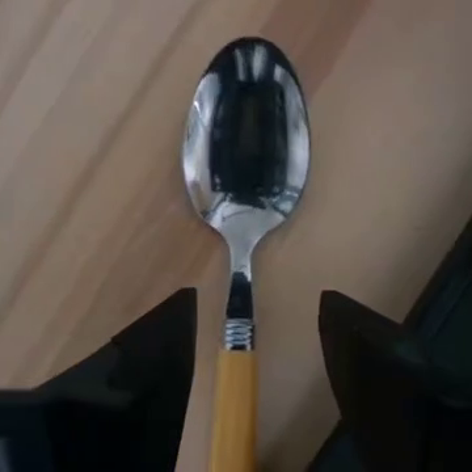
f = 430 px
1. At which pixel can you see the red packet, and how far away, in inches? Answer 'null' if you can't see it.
null
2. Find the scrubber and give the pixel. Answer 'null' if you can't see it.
null
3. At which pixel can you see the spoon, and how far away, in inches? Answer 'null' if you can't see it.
<244, 156>, 5.2 inches
